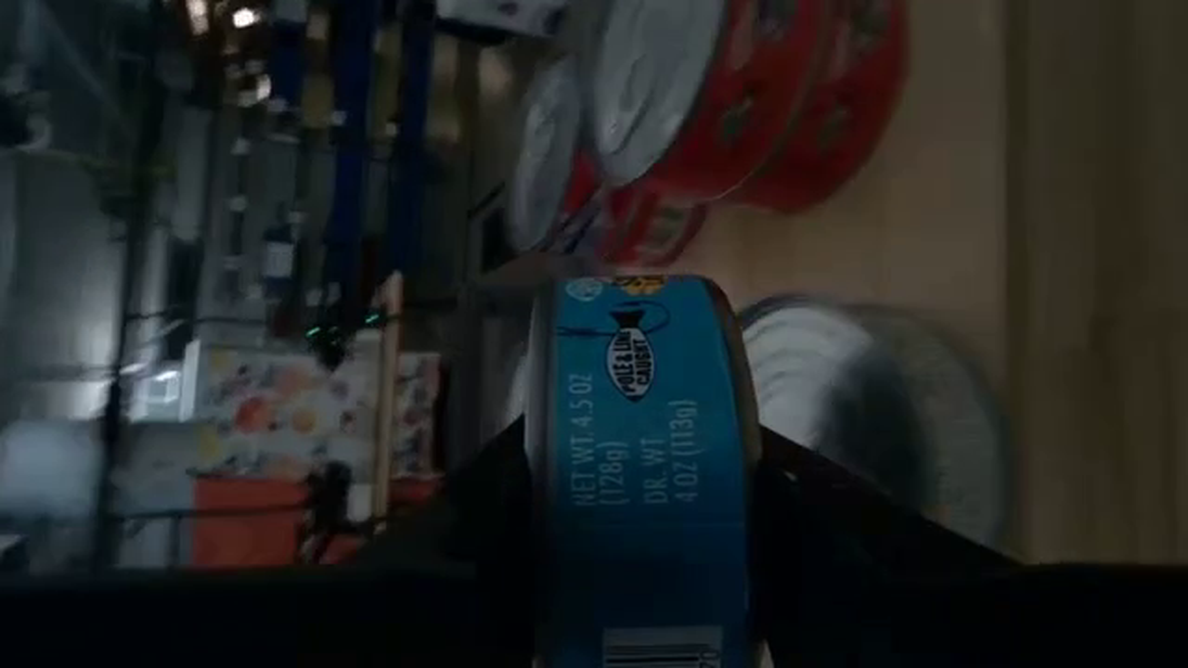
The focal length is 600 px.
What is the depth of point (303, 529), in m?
2.515
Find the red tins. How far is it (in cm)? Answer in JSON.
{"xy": [745, 102], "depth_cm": 14.7}
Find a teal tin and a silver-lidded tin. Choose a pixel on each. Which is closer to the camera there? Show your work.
Teal tin: at (639, 462), depth ≈ 8.0 cm
Silver-lidded tin: at (873, 418), depth ≈ 15.6 cm
Compare the depths: 8.0 < 15.6
Answer: teal tin
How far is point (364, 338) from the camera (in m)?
2.403
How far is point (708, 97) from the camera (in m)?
0.144
